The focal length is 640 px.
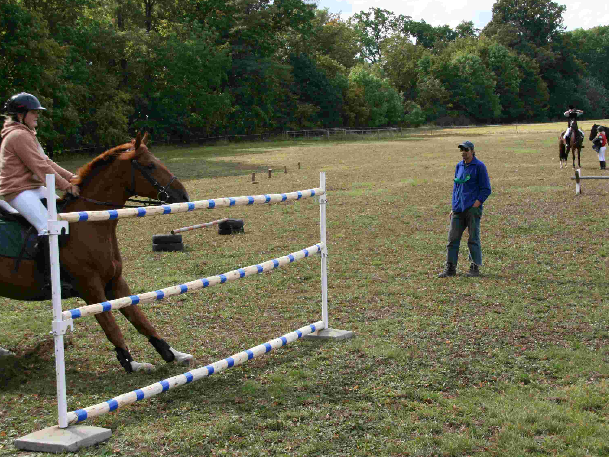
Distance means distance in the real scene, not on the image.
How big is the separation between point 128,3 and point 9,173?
55.2m

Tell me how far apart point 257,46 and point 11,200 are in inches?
2389

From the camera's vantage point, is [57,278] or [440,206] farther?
[440,206]

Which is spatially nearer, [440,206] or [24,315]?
[24,315]

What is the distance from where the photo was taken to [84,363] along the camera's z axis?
264 inches

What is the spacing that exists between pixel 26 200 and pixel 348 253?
288 inches

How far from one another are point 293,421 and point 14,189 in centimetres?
342

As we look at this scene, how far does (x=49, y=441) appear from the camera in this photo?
15.6ft

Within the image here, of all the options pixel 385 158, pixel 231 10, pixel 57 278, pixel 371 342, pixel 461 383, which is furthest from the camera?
pixel 231 10

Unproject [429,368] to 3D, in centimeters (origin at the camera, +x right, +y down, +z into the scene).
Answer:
(124, 138, 637)

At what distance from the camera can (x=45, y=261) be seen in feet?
20.6

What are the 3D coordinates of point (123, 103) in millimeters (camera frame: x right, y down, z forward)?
(-14267, -9863, 50803)

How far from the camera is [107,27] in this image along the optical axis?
49.6 meters

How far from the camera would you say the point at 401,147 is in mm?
46746

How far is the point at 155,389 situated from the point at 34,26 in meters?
38.7

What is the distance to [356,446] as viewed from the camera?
472 centimetres

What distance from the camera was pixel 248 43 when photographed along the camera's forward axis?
210 feet

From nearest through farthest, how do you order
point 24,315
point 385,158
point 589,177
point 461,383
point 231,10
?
point 461,383 → point 24,315 → point 589,177 → point 385,158 → point 231,10

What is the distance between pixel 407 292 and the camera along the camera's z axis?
947 centimetres

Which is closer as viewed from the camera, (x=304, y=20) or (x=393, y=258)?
(x=393, y=258)

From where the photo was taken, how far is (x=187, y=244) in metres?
13.8

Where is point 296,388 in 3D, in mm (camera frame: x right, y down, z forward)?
(-68, 1462, 5902)

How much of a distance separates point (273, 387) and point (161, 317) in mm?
2976
